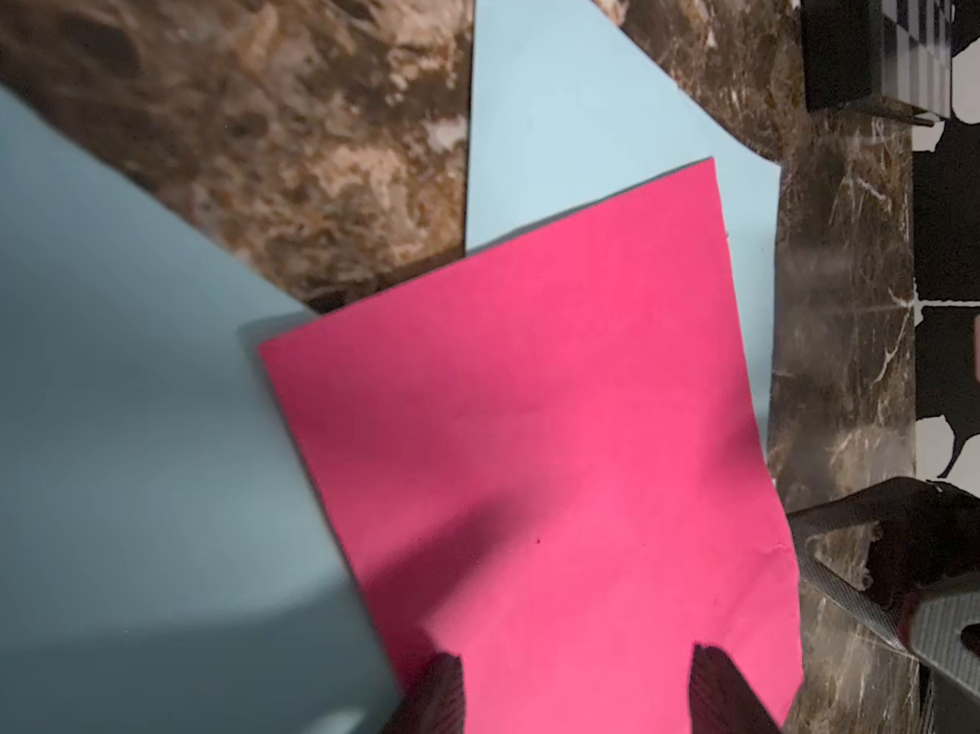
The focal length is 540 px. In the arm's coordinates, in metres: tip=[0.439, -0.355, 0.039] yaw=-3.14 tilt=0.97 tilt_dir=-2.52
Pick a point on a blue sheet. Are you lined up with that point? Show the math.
Blue sheet: at (584, 120)
Where the gripper would land if lowered vertically: (504, 642)
Error right in the image ~ 0.023 m
Error up in the image ~ 0.105 m
Image right, in the arm's axes = (cos(yaw), sin(yaw)) = (cos(-3.14), sin(-3.14)) = (-1.000, -0.002)
Image up, in the arm's axes = (-sin(yaw), cos(yaw)) = (0.002, -1.000)
Move = error right * image right + error up * image up = 0.023 * (-1.000, -0.002) + 0.105 * (0.002, -1.000) = (-0.023, -0.105) m
New position = tip + move = (0.439, -0.355) + (-0.023, -0.105) = (0.416, -0.460) m
Distance to move = sqrt((-0.023)**2 + (-0.105)**2) = 0.107 m
Lined up (within 0.02 m)? 0.107 >= 0.02, so no
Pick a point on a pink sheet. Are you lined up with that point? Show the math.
Pink sheet: at (521, 403)
Where the gripper would land if lowered vertically: (504, 642)
Error right in the image ~ 0.004 m
Error up in the image ~ 0.044 m
Image right, in the arm's axes = (cos(yaw), sin(yaw)) = (cos(-3.14), sin(-3.14)) = (-1.000, -0.002)
Image up, in the arm's axes = (-sin(yaw), cos(yaw)) = (0.002, -1.000)
Move = error right * image right + error up * image up = 0.004 * (-1.000, -0.002) + 0.044 * (0.002, -1.000) = (-0.004, -0.044) m
New position = tip + move = (0.439, -0.355) + (-0.004, -0.044) = (0.435, -0.399) m
Distance to move = sqrt((-0.004)**2 + (-0.044)**2) = 0.044 m
Lined up (within 0.02 m)? 0.044 >= 0.02, so no
